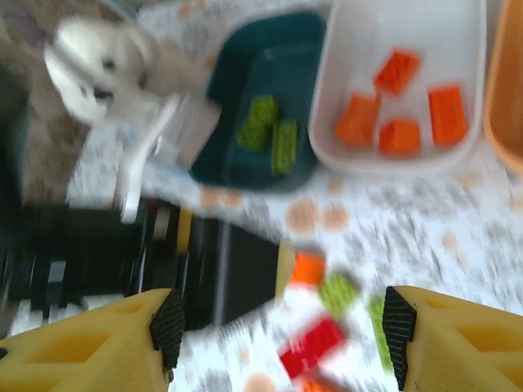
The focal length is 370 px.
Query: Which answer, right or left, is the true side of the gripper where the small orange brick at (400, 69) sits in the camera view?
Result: right
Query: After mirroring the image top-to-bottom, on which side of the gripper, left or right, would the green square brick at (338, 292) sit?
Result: right
